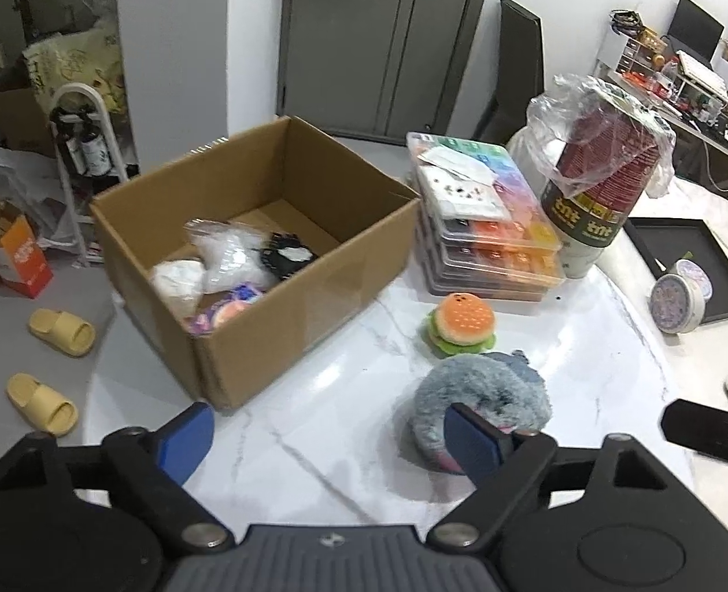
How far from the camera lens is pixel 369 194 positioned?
1.155ft

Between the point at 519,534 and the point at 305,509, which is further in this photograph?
the point at 305,509

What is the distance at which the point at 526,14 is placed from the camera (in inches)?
46.71

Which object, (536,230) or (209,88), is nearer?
(536,230)

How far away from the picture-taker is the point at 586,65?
1549 millimetres

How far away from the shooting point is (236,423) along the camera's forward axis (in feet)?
0.921

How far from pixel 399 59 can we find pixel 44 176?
1.417 m

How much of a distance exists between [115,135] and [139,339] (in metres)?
0.834

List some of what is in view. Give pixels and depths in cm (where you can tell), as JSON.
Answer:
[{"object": "open cardboard box", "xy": [313, 308], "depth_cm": 27.9}, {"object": "grey plush", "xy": [480, 389], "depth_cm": 26.2}, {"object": "round tin", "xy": [680, 305], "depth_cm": 75.6}, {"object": "black tray", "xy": [717, 274]}]

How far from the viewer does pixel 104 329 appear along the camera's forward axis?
3.404ft

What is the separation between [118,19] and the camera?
648mm

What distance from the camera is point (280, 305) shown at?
24.7cm

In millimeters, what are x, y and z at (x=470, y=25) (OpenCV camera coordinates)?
(454, -1102, 1466)

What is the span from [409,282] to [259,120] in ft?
3.892

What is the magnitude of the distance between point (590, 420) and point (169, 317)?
1.127 ft

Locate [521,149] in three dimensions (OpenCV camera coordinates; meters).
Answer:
(0.524, -0.483, 1.294)

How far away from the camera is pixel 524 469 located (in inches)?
3.21

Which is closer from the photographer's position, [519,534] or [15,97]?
[519,534]
